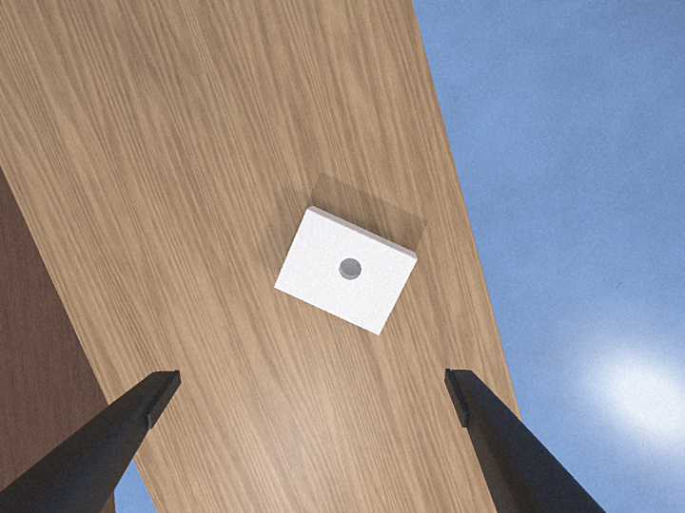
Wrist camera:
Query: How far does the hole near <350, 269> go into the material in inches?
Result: 0.4 inches
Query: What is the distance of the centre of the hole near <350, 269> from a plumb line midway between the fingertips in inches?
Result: 0.3 inches
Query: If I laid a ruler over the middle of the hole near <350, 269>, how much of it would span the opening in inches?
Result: 0.5 inches
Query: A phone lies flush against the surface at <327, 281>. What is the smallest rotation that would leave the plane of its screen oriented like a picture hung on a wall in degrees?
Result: 90°
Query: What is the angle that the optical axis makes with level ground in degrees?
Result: 77°
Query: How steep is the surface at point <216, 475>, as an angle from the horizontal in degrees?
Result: 0°
